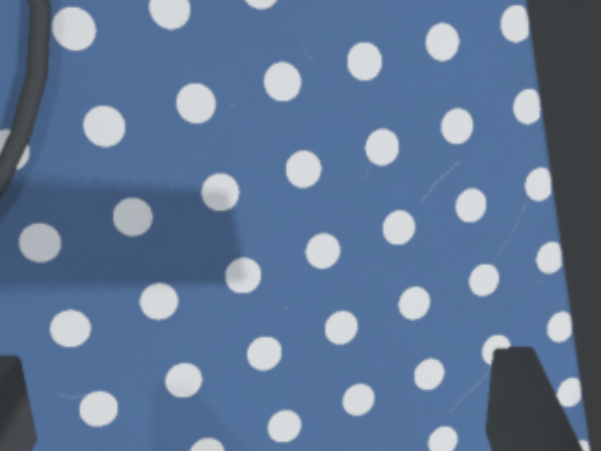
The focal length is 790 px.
Please estimate how far the surface at <598, 164> lies from the surface at <155, 444>. Roughly is fine.
0.87 m
I'm trying to figure out if the surface at <62, 330> or the surface at <557, 58> is closer to the camera. Which?
the surface at <62, 330>
For this image, determine the depth of the surface at <155, 444>. Roughly is fine.
0.16 m
Of the surface at <224, 397> and the surface at <594, 418>, which has the smaller depth?
the surface at <224, 397>
Compute the depth of the surface at <21, 265> in camera coordinates. Roughly is fine.
0.15 m
Guess how far the surface at <598, 164> is from the lens. Roughly is fine.
0.93 m
What is the direct line distance between the surface at <594, 418> and the surface at <21, 265>? Roughly is fine.
0.97 m
